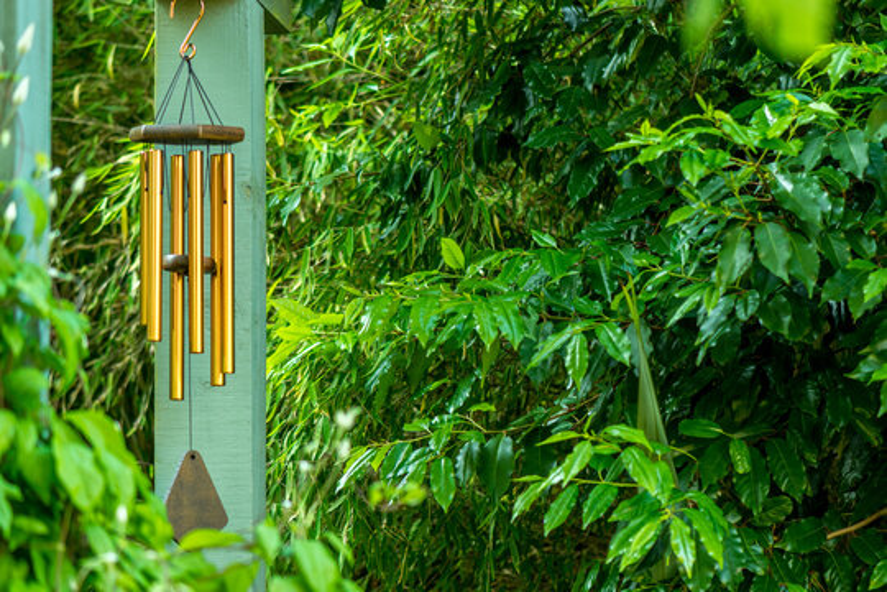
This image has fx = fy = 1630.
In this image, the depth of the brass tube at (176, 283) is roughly 151.1 centimetres.
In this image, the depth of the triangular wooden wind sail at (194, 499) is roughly 151.0 centimetres.
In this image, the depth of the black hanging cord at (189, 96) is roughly 156.6 centimetres.
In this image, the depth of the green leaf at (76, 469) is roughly 103.0 centimetres.
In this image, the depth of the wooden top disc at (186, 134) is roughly 148.8 centimetres.
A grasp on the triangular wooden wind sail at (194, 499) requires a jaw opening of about 5.0 centimetres.
